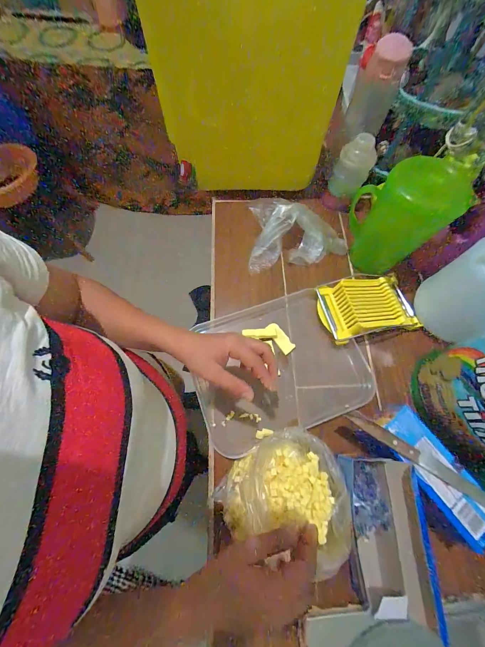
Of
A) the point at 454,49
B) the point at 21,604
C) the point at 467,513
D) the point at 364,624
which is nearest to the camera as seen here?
the point at 21,604

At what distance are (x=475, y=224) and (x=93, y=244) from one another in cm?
71.5

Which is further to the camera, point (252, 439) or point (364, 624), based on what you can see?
point (364, 624)

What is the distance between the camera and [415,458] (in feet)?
1.14

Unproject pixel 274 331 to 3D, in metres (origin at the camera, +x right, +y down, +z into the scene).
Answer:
(0.062, 0.015, 0.492)

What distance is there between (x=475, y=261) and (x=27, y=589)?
625 millimetres

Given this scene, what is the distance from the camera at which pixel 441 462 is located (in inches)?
13.86

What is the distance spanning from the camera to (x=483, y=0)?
0.43m

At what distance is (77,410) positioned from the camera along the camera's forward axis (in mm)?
215

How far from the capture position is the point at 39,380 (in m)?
0.20

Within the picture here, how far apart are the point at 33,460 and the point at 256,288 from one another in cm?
44.7

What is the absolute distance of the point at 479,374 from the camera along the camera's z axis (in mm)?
338

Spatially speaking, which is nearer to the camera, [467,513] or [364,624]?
[467,513]

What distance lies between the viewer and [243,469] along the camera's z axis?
1.311 ft

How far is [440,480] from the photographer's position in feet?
1.14

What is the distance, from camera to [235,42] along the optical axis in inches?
9.67

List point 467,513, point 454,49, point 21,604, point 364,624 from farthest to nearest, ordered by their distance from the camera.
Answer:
1. point 364,624
2. point 454,49
3. point 467,513
4. point 21,604

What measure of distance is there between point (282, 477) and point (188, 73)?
1.826ft

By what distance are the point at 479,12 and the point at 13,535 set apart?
0.94m

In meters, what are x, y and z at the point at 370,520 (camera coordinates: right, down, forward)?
(0.177, 0.273, 0.350)

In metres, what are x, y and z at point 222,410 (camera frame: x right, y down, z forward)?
(-0.036, 0.155, 0.447)

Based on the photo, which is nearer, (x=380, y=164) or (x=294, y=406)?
(x=294, y=406)

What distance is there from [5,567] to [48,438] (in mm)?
77
